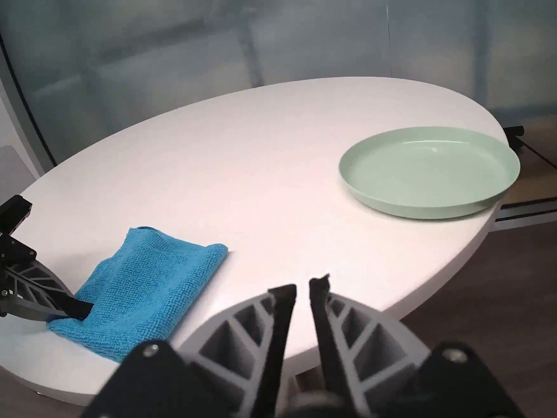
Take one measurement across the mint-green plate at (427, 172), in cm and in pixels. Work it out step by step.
Actual size ≈ 17.7 cm
Opposite edges: (340, 172), (519, 172)
Apparent size = 519 - 340 = 179 px
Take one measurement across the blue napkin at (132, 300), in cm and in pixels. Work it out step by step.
Actual size ≈ 12.2 cm
Opposite edges: (90, 350), (183, 241)
Apparent size = √((183 - 90)² + (350 - 241)²) = 143 px
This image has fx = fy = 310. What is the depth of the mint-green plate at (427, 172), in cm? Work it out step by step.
Depth = focal length × actual size / apparent size = 310 × 17.7 / 179 = 30.7 cm
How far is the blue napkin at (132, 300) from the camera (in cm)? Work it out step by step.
Depth = focal length × actual size / apparent size = 310 × 12.2 / 143 = 26.4 cm
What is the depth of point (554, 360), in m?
0.749
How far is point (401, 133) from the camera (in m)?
0.396
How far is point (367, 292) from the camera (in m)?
0.217
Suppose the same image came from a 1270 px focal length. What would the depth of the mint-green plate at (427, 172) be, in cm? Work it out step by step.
Depth = focal length × actual size / apparent size = 1270 × 17.7 / 179 = 125.6 cm
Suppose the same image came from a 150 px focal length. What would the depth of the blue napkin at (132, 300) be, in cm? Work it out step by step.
Depth = focal length × actual size / apparent size = 150 × 12.2 / 143 = 12.8 cm
